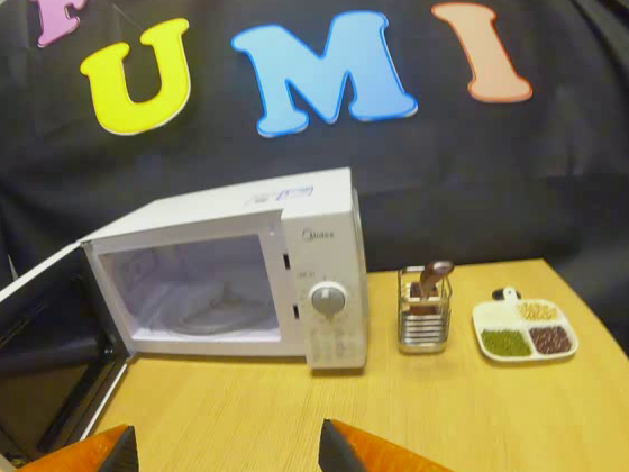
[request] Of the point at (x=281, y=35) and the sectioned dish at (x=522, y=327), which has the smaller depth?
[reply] the sectioned dish at (x=522, y=327)
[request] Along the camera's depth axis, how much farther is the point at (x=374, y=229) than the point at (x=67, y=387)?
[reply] 18.1 inches
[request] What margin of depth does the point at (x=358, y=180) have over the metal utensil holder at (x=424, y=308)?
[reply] 9.8 inches
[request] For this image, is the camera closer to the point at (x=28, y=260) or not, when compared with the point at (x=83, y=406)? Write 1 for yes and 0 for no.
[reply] 0
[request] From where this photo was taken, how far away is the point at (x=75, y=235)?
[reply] 32.6 inches
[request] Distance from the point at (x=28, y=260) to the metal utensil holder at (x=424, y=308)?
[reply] 41.4 inches
